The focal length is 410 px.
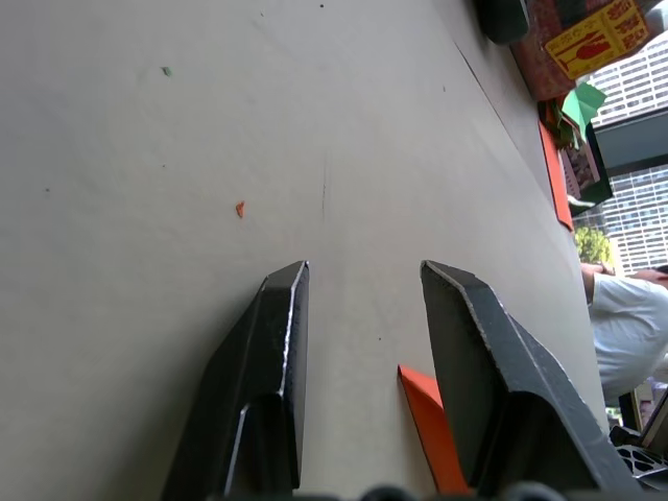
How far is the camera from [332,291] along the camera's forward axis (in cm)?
11.7

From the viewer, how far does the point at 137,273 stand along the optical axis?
0.076 metres

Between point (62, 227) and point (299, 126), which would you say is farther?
point (299, 126)

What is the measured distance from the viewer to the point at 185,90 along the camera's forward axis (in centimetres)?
9.1

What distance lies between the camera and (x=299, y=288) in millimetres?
79

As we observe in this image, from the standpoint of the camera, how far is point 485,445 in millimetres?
65

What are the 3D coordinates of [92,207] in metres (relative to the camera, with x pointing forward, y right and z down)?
(0.072, -0.043, -0.007)

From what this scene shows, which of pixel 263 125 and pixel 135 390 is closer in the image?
pixel 135 390

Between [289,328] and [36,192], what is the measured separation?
4.7cm

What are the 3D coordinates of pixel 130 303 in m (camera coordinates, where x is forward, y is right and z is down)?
(0.075, -0.037, 0.010)

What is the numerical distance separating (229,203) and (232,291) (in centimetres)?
2.1

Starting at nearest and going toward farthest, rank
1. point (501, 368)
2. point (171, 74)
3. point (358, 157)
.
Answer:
point (501, 368), point (171, 74), point (358, 157)

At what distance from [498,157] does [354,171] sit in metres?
0.223

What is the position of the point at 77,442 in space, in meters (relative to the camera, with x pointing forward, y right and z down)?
(0.064, -0.040, 0.031)

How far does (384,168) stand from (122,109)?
0.095 meters

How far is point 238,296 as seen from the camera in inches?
3.67

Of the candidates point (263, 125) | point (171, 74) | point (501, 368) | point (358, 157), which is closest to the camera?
point (501, 368)

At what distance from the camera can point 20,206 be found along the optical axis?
0.064m

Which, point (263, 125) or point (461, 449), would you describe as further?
point (263, 125)

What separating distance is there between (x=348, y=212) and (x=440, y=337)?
5.2 centimetres

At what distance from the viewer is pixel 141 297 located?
0.250ft

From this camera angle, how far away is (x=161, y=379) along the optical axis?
0.076 meters

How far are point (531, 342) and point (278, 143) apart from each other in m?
0.080
